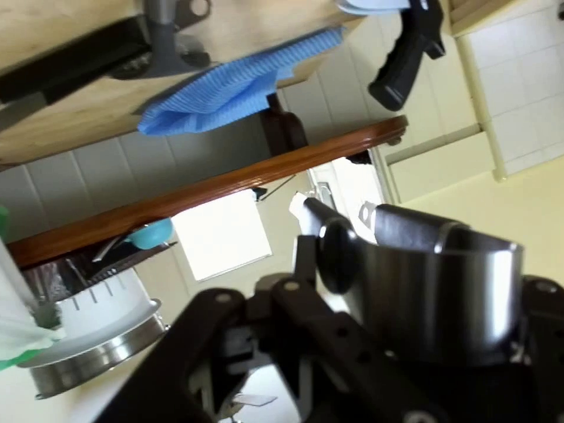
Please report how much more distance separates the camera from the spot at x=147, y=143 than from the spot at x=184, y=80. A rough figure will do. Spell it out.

Twenty-nine centimetres.

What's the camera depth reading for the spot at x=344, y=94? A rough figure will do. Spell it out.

Ninety-four centimetres.

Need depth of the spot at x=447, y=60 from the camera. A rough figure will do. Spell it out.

Ninety-eight centimetres.

